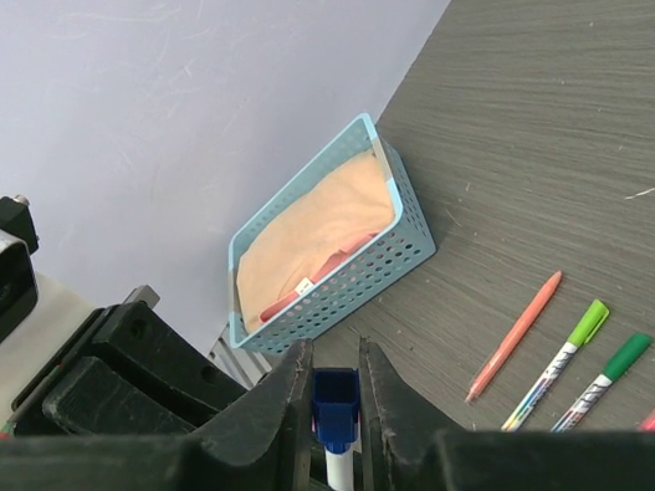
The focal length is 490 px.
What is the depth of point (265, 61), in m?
0.689
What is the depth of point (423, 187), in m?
0.613
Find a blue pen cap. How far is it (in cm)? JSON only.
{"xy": [337, 389], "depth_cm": 13.4}
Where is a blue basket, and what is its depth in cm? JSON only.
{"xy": [403, 245], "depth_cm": 53.1}
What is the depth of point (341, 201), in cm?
60.5
